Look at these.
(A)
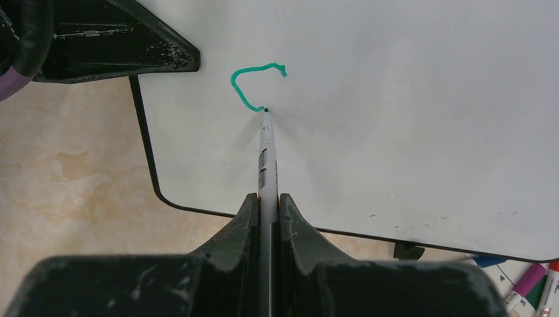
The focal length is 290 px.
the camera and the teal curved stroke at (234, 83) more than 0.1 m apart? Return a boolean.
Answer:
true
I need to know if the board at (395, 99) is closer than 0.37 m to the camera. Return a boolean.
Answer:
true
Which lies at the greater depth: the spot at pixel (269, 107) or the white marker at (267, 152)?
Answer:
Looks like the spot at pixel (269, 107).
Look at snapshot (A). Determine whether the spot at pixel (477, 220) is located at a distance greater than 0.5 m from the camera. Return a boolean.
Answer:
false
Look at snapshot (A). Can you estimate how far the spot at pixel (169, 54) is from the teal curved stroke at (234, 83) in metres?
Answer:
About 0.040 m, straight-line.
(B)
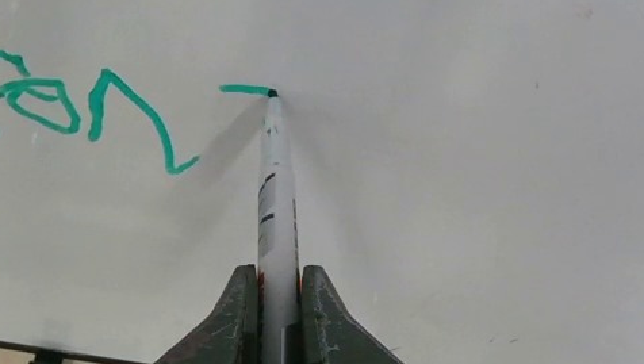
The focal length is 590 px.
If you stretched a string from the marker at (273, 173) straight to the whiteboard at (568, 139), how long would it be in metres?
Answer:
Estimated: 0.104 m.
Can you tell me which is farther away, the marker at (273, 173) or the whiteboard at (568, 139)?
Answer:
Farther: the whiteboard
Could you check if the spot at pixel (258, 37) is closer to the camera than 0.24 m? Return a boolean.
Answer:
true
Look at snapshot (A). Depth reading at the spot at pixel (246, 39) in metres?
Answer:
It's about 0.155 m away.
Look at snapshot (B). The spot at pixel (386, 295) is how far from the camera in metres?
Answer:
The depth is 0.254 m.
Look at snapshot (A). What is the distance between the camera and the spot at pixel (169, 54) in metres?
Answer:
0.154 m.
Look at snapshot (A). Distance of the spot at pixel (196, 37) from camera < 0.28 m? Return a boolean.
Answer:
true
